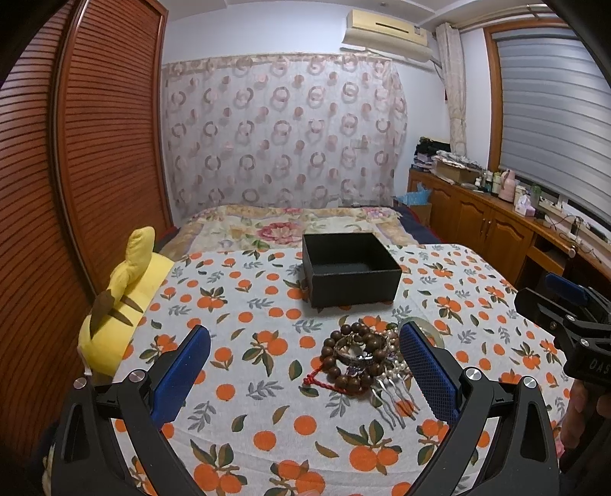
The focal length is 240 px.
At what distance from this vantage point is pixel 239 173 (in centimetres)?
200.7

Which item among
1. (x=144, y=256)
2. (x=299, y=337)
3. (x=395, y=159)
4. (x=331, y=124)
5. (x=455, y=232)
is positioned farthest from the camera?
(x=395, y=159)

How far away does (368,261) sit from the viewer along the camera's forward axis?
42.2 centimetres

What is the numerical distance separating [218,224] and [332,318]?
3.570ft

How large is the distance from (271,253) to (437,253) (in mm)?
365

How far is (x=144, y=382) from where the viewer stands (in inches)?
2.22

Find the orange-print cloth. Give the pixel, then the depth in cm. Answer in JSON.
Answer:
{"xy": [267, 411], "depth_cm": 19.2}

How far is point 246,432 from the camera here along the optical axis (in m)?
0.170

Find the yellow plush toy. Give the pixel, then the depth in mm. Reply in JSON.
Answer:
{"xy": [126, 301], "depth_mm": 437}

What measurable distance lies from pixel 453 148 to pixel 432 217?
29.41 inches

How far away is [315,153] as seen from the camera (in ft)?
6.579

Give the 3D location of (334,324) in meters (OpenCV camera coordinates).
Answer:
(0.038, 0.085, 0.299)

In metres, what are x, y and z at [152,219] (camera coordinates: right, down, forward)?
(-0.783, -0.207, 1.012)

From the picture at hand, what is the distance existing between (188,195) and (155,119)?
47.08 inches

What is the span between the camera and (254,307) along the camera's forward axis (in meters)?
0.324

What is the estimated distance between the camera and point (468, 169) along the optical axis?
4.660 ft

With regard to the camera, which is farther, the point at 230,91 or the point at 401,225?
the point at 230,91

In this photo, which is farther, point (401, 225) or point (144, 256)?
point (401, 225)

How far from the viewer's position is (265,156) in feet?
6.439

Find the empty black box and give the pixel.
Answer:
(349, 267)
